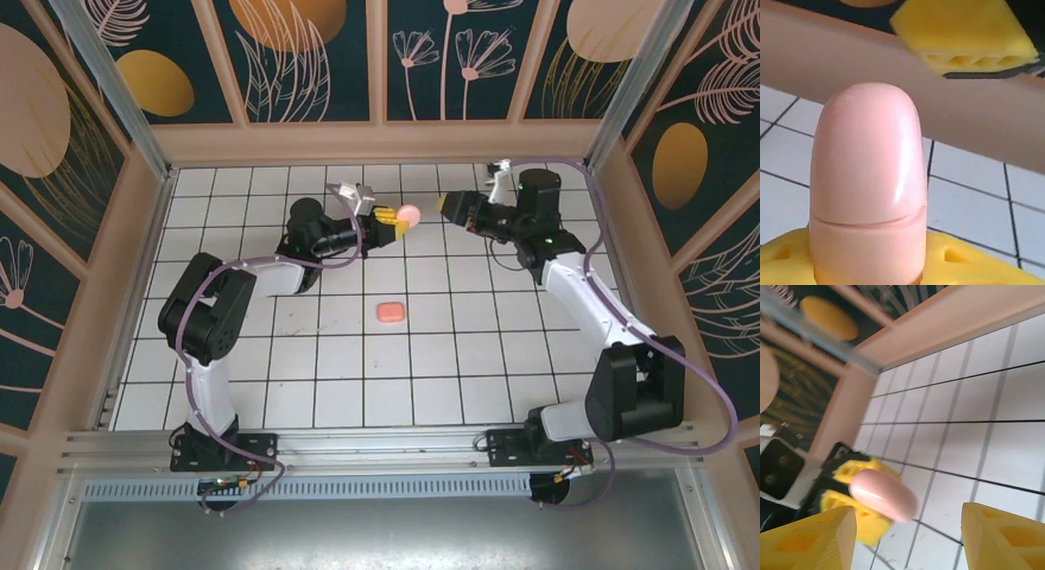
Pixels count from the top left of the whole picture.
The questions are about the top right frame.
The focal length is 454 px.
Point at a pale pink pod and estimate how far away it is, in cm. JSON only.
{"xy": [867, 184], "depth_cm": 7.1}
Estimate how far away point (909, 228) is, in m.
0.071
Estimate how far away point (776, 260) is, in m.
0.076
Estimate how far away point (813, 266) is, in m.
0.074
